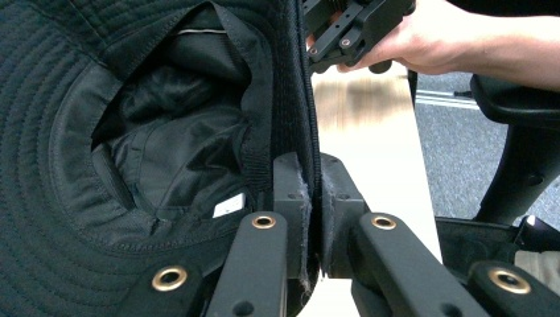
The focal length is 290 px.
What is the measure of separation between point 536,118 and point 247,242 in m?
0.337

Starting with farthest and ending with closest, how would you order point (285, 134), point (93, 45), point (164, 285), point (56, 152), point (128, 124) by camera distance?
point (128, 124) → point (93, 45) → point (56, 152) → point (285, 134) → point (164, 285)

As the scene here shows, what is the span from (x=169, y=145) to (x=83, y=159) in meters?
0.069

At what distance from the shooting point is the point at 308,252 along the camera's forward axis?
0.089m

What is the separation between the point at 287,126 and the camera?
11.6 cm

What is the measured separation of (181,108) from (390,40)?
19.7cm

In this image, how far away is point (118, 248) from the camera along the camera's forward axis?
18.8 cm

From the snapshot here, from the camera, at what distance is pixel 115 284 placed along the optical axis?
0.166 meters

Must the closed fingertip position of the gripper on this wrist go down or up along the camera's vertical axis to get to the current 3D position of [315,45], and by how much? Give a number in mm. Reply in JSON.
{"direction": "up", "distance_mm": 87}

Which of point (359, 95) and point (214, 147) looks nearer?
point (214, 147)

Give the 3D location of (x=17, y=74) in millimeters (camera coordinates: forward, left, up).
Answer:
(220, 202, 65)

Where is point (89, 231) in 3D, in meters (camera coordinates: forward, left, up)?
(0.201, 0.135, -0.052)

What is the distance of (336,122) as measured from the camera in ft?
0.970

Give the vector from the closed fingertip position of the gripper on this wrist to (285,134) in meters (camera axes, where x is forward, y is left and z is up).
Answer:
(0.008, 0.007, 0.018)

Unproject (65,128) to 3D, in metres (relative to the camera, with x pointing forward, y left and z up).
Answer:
(0.237, 0.179, 0.025)

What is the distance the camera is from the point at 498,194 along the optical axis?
16.36 inches

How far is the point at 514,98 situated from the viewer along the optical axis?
0.957 feet

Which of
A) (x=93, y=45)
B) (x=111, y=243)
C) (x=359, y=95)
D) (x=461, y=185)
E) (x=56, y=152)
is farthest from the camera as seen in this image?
(x=461, y=185)

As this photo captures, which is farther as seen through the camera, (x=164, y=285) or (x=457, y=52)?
(x=457, y=52)

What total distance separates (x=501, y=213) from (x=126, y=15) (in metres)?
0.546

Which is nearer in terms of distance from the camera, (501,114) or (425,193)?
(425,193)

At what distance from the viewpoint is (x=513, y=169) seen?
1.236ft

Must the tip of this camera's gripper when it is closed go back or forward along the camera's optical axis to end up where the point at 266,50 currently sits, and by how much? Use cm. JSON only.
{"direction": "forward", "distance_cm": 10.4}

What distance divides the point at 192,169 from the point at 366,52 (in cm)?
16.9

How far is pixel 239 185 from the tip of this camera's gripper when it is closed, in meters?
0.137

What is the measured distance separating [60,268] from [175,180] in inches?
3.82

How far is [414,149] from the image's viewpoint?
27.2cm
